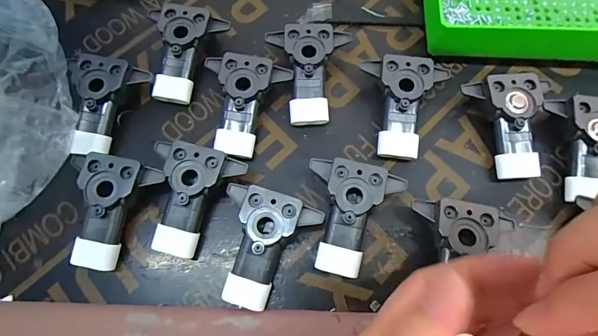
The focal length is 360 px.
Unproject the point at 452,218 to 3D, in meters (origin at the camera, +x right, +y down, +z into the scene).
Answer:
(0.086, 0.028, 0.200)

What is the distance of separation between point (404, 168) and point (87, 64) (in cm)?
21.9

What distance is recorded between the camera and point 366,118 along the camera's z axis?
0.816 feet

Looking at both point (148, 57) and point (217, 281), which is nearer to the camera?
point (217, 281)

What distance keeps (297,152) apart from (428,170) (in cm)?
8.7

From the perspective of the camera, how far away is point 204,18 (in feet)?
0.801

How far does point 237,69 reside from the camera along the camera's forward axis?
0.229 meters

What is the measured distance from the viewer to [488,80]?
0.747 ft

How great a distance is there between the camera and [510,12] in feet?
0.855

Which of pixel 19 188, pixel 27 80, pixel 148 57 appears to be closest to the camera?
pixel 19 188

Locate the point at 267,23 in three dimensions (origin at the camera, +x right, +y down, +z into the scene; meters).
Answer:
(-0.024, -0.112, 0.276)

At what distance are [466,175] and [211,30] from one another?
19.7cm

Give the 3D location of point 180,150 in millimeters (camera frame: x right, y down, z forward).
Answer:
(-71, -10, 214)

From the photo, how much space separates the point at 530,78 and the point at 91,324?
0.300 meters

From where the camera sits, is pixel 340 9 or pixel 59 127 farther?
pixel 340 9

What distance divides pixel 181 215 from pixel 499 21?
256mm

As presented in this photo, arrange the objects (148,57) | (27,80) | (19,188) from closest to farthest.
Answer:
(19,188)
(27,80)
(148,57)

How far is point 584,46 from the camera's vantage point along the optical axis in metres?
0.235

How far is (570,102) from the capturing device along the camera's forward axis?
225mm

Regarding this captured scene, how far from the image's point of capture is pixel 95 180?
0.209 meters

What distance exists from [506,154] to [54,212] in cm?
29.0

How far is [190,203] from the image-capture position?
0.212 meters

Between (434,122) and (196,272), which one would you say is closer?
(196,272)
